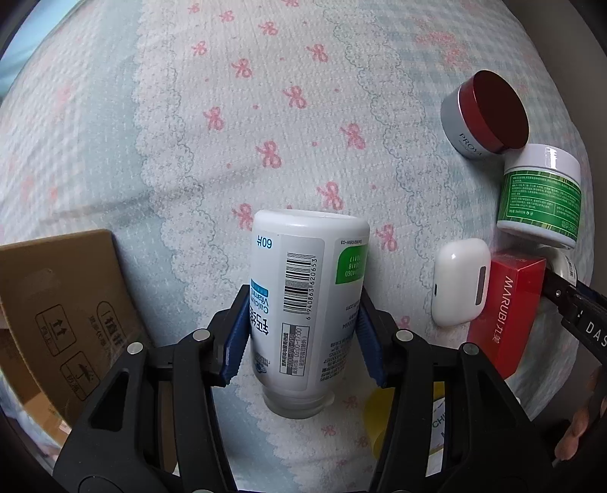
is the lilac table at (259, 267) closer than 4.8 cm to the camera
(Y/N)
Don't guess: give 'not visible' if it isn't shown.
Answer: not visible
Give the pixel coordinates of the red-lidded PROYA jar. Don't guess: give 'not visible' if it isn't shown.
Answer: (486, 113)
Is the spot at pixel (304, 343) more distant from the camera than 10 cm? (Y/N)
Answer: N.
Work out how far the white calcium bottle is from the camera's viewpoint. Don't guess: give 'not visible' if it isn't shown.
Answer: 7.8 cm.
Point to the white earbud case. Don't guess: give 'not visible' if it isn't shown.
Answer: (459, 281)
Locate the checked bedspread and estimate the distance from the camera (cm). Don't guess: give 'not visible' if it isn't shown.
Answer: (266, 113), 11.4 cm
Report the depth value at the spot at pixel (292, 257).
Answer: 7.6 cm.
